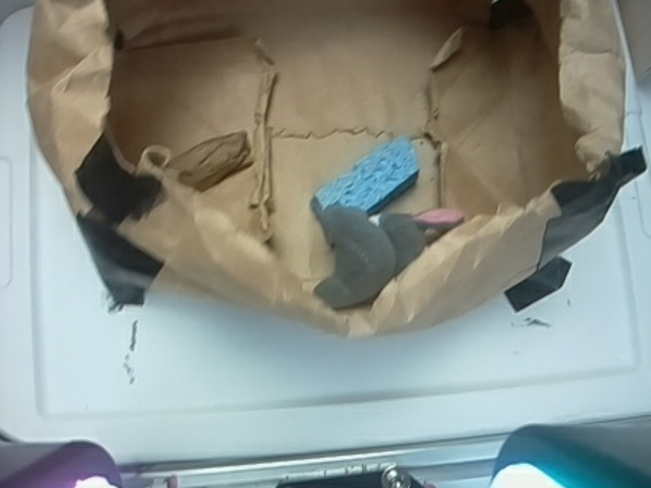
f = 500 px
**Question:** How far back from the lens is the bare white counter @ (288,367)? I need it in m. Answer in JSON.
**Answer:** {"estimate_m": 0.276}

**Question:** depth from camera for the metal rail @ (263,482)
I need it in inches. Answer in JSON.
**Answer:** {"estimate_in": 10.2}

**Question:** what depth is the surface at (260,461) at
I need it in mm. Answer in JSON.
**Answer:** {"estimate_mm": 263}

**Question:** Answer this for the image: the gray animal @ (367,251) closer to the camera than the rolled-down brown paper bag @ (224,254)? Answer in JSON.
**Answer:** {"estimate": false}

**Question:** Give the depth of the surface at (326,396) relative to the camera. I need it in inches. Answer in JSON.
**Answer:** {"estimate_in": 10.8}

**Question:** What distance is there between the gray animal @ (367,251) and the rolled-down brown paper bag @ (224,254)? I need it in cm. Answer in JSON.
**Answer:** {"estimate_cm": 9.6}

